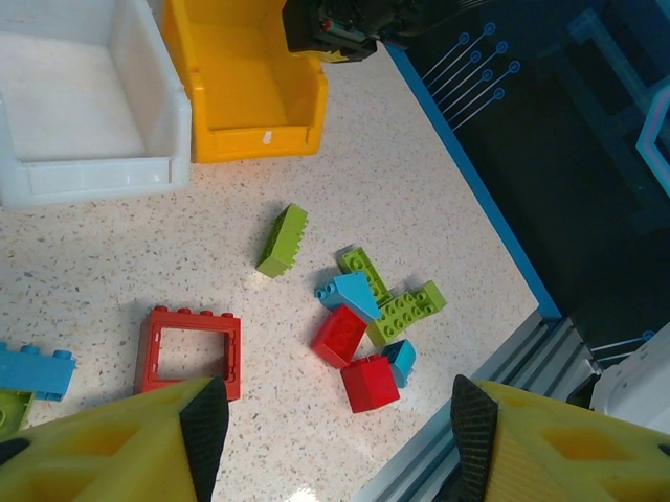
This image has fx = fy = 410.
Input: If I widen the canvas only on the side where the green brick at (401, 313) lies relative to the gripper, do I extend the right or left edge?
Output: right
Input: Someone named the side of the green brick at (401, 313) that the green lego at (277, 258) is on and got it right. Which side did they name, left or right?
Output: left
